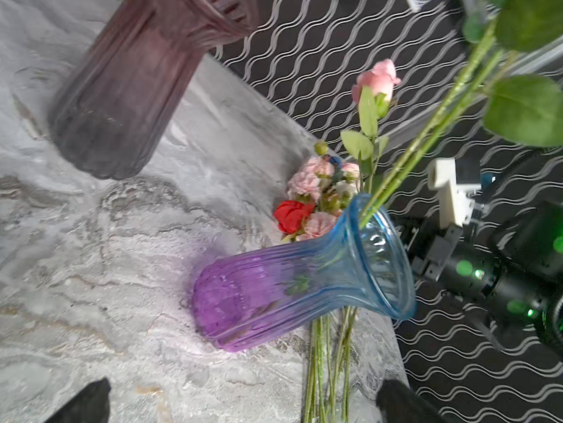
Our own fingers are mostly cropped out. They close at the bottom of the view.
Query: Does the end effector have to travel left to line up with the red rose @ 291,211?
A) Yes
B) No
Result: B
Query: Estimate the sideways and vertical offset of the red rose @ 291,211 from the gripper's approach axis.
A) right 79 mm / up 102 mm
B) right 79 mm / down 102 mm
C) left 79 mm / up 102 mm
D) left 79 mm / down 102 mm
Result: B
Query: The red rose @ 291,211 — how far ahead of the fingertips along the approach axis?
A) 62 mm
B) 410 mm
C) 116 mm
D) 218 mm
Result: B
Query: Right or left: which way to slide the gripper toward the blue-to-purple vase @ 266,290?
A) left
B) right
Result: B
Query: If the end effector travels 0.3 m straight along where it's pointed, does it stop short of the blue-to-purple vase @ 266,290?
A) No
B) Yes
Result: A
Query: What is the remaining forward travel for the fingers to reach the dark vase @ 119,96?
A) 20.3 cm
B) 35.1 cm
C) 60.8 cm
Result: A
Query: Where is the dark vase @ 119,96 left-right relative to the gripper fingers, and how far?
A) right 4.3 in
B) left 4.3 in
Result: B
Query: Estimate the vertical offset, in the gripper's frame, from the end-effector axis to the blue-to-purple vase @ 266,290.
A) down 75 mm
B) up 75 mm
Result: A
